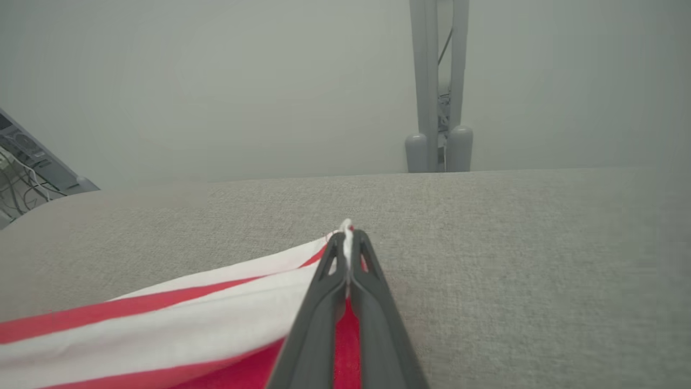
Question: I wonder if the spot at pixel (253,221) is further away from the camera than the spot at pixel (575,141).
Answer: no

Question: please estimate depth for the spot at pixel (441,73)
In millimeters, please. Roughly is fine. Number only.
Answer: 406

Question: What's the depth to the spot at pixel (577,216) in millimeters? Roughly is fine. Number only.
Answer: 163

Question: What depth would a depth sensor at the camera report for the spot at pixel (645,149) in millimeters? Roughly is fine. Number only.
Answer: 409

Question: Estimate depth: the spot at pixel (575,240). In millimeters, please. Roughly is fine. Number only.
Answer: 152

Question: What's the depth of the spot at pixel (574,151) in this frame in millimeters? Roughly is fine. Number only.
Answer: 445

